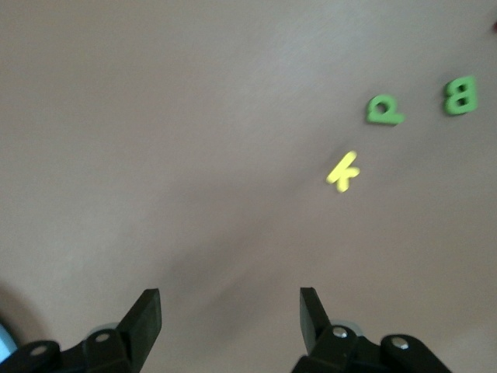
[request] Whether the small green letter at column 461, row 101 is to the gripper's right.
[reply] yes
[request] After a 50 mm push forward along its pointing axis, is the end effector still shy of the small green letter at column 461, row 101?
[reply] yes
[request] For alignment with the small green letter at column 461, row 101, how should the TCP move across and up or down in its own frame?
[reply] 206 mm to the right, 125 mm up
